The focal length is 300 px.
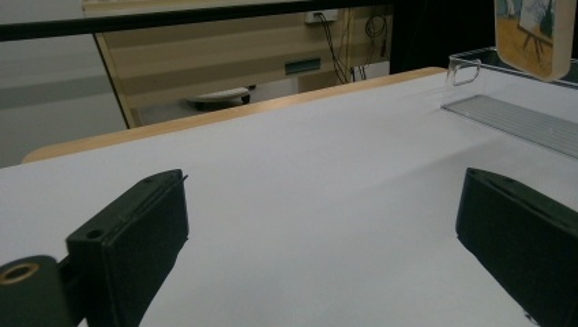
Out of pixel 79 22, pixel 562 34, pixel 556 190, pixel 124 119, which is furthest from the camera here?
pixel 124 119

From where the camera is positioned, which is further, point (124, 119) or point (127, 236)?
point (124, 119)

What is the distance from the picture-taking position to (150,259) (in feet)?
0.237

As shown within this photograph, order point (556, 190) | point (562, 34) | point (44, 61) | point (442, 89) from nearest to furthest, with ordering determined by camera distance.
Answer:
point (562, 34)
point (556, 190)
point (442, 89)
point (44, 61)

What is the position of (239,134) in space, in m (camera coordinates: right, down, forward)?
(-0.066, -0.039, 0.389)

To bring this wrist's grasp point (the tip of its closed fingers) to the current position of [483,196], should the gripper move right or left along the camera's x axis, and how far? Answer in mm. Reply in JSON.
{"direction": "right", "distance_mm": 46}

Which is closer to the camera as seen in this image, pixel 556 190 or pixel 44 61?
pixel 556 190

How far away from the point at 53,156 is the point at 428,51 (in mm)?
1355

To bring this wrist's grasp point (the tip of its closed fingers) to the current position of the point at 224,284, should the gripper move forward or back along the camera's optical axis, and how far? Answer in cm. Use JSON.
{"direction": "forward", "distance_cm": 8.4}

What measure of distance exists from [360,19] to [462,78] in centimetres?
131.5

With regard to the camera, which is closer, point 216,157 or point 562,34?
point 562,34

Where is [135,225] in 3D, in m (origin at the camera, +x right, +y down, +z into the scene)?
(-0.035, 0.014, 0.066)

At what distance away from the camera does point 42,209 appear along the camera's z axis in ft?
0.893

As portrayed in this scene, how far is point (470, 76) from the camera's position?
38.3cm

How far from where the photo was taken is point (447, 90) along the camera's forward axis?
0.416m

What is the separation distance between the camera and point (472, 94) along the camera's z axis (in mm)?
389

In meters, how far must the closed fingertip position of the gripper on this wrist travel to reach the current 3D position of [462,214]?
0.051

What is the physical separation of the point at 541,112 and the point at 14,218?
1.803 feet

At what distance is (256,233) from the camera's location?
23.5 centimetres

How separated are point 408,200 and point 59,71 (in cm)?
135.9

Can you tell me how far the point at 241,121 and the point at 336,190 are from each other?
20.1 cm

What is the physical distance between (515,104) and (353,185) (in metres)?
0.239

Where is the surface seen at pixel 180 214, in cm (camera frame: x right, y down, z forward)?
(-3.2, 1.5, 8.7)

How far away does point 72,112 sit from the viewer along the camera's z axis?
1.195 meters

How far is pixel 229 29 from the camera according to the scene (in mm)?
1332

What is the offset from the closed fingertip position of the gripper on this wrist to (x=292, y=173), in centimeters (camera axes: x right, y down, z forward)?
(-0.7, 0.3, 19.2)

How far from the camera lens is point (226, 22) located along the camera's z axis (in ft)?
4.309
